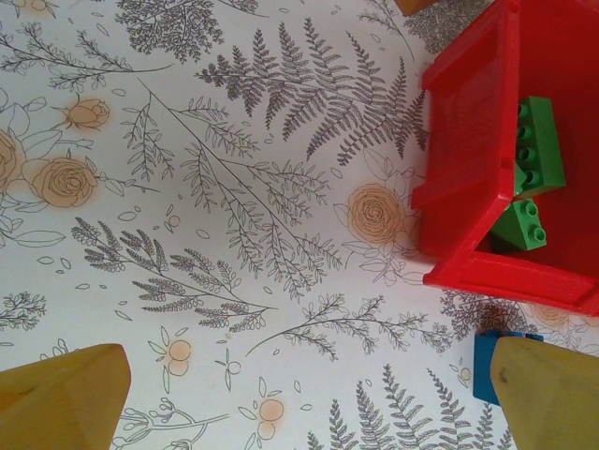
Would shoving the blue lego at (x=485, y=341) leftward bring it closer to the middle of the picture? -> yes
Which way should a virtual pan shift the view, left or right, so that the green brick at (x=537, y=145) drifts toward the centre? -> right
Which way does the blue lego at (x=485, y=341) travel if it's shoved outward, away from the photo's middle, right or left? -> right
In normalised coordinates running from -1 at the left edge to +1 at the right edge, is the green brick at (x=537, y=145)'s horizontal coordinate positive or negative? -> positive
